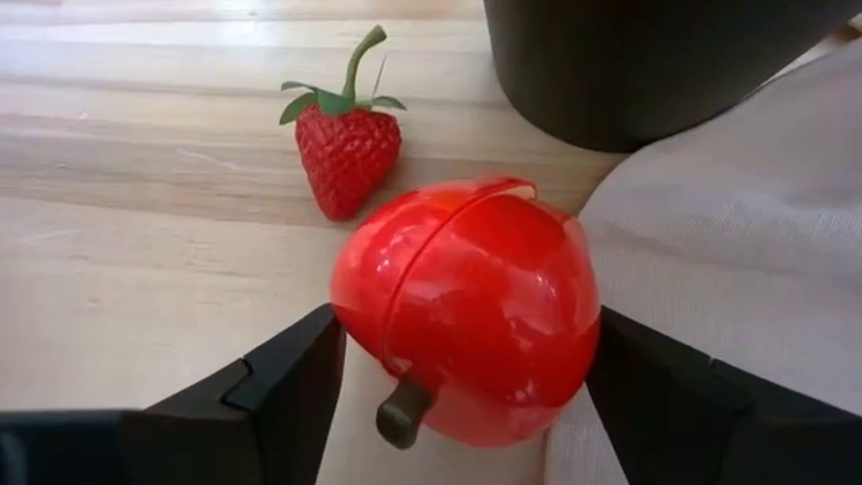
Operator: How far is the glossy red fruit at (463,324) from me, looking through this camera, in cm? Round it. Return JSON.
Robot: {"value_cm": 8}
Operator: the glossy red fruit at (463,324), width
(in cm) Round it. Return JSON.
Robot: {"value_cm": 5}
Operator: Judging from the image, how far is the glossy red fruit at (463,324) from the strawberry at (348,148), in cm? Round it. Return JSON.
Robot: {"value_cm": 7}
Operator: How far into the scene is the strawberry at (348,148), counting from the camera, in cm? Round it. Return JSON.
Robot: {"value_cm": 13}
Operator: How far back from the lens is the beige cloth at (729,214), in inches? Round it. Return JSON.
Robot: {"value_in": 5}
